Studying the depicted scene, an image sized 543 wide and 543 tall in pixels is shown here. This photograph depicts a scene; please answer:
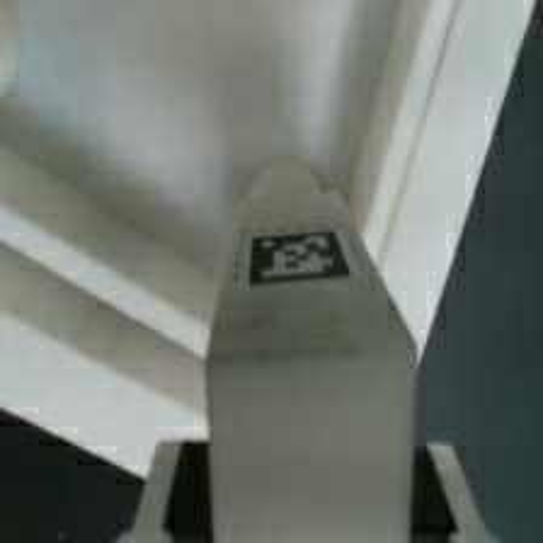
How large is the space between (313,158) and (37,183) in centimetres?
9.6

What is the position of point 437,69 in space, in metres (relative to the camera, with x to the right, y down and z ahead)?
(0.047, -0.032, 0.112)

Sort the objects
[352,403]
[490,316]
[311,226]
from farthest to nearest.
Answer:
1. [490,316]
2. [311,226]
3. [352,403]

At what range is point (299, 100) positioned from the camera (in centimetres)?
13.6

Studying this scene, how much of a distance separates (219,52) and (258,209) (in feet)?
0.157

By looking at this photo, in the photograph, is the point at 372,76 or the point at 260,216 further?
the point at 372,76

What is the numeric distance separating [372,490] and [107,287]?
91 millimetres

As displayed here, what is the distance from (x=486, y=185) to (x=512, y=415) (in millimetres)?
63

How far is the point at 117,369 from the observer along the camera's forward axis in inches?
5.09

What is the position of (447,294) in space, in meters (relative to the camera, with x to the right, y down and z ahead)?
(0.070, 0.006, 0.156)

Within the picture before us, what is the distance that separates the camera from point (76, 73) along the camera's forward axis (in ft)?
0.430

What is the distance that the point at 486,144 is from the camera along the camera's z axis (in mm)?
116

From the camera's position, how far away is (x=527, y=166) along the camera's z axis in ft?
0.484

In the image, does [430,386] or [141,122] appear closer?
[141,122]

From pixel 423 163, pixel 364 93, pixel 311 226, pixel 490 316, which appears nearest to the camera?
pixel 311 226

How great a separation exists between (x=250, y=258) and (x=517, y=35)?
88 mm

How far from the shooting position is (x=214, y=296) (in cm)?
13.6

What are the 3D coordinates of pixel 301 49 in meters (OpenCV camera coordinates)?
(0.009, -0.042, 0.133)

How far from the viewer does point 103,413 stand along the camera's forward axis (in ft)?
0.426

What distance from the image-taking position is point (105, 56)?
13.1cm

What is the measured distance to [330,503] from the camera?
0.198 ft

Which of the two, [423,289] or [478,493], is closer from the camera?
[423,289]
